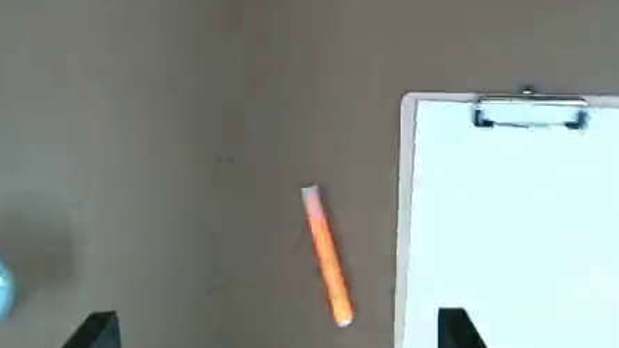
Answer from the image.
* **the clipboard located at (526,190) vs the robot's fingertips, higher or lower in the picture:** higher
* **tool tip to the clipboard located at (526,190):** 0.379m
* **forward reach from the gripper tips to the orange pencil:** 0.325m
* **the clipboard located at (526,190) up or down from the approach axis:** down
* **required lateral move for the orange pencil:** right
